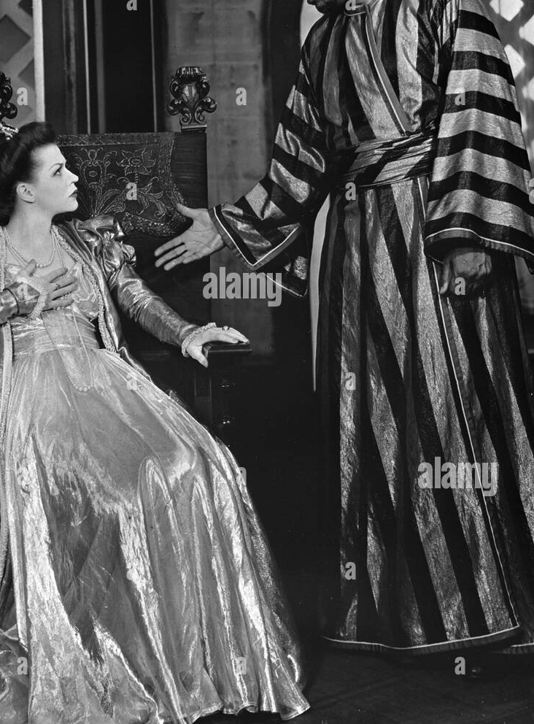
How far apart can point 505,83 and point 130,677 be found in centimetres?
200

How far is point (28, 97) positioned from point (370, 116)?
103cm

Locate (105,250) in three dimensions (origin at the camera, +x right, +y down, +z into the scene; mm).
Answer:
(-492, -339, 2813)

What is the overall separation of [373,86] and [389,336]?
742 millimetres

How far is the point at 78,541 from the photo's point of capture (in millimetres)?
2595

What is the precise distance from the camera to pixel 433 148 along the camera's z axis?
8.93 feet

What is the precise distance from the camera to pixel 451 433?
2.78 m

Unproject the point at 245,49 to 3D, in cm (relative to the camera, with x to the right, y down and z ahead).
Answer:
(-7, -96, 282)

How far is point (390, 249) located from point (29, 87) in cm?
120

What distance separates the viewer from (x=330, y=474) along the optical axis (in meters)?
2.84

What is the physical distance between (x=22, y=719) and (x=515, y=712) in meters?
1.40

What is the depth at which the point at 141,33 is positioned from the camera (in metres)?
2.81

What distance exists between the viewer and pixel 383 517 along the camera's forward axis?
2.81 metres

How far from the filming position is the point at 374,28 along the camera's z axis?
8.93ft

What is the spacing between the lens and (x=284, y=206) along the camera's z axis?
2.84m

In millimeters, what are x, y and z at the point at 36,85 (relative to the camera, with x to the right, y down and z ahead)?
(-703, -841, 2784)

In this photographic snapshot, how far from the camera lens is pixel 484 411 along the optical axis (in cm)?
279

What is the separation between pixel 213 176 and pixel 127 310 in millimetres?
488
